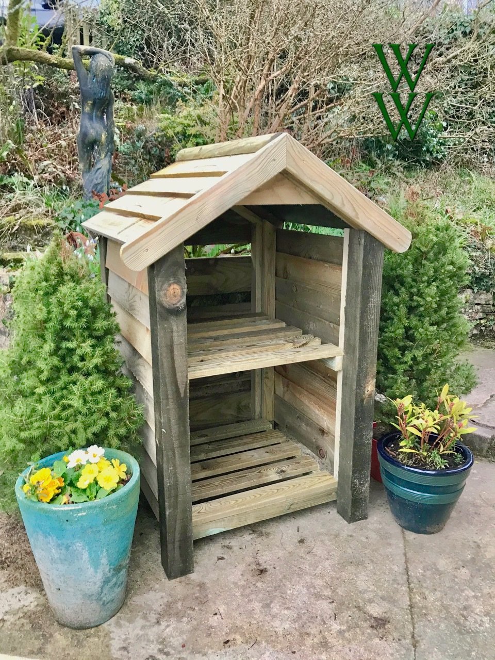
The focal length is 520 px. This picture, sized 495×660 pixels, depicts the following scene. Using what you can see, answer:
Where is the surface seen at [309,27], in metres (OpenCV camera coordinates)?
(0.74, -3.64, 6.24)

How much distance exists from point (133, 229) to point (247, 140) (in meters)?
0.67

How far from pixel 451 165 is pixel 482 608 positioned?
30.2 ft

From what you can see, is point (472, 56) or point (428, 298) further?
point (472, 56)

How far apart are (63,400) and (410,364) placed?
6.15 ft

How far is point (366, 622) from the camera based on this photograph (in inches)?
84.7

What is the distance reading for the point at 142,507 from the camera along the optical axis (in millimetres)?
2996

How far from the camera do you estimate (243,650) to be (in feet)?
6.62

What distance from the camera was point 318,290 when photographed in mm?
2971

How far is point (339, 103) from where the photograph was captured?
664 cm

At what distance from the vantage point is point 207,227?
3365mm

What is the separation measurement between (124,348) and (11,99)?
6874mm

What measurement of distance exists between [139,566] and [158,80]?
9.74 metres

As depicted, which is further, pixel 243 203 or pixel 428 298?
pixel 428 298

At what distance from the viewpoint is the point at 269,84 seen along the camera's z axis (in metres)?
6.46

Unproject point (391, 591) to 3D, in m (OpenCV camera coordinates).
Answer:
(0.65, 1.17, 2.33)

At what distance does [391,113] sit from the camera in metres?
7.68

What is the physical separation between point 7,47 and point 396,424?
772cm

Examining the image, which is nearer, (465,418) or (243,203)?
(243,203)

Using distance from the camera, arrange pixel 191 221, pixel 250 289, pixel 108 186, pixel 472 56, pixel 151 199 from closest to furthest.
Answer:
1. pixel 191 221
2. pixel 151 199
3. pixel 250 289
4. pixel 108 186
5. pixel 472 56

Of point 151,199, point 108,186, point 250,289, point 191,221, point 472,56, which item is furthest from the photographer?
point 472,56

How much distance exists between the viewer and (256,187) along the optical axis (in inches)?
84.0

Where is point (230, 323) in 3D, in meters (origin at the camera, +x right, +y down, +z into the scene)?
(-0.10, -0.04, 3.22)
